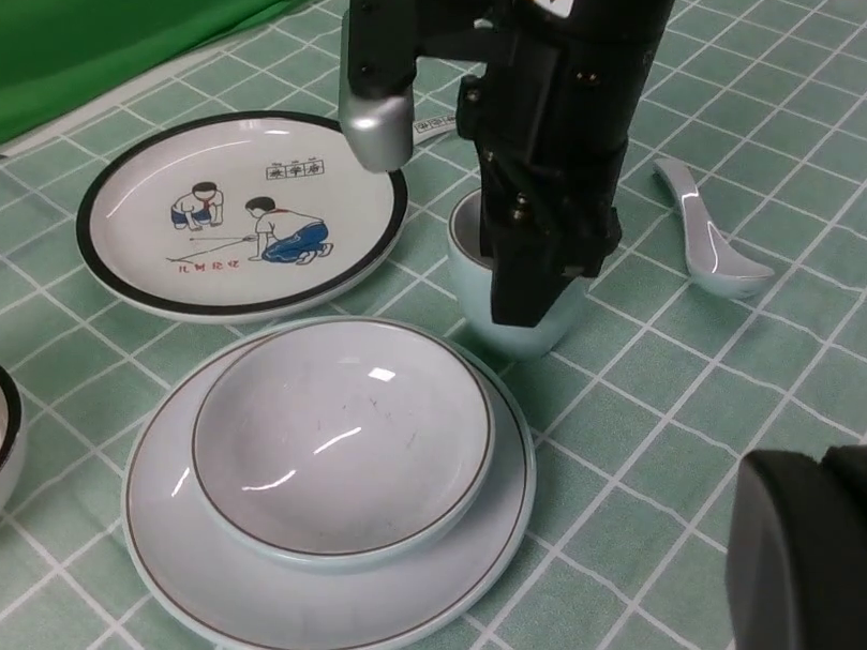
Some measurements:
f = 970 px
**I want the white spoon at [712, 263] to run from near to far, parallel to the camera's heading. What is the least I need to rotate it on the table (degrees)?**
16°

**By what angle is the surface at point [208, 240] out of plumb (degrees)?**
89°

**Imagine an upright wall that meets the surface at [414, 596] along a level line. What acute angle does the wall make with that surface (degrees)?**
75°

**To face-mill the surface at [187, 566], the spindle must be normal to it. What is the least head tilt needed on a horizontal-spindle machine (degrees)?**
69°

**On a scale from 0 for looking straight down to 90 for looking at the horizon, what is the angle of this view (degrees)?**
44°

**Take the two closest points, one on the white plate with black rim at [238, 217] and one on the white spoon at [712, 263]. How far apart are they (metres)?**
0.155 m

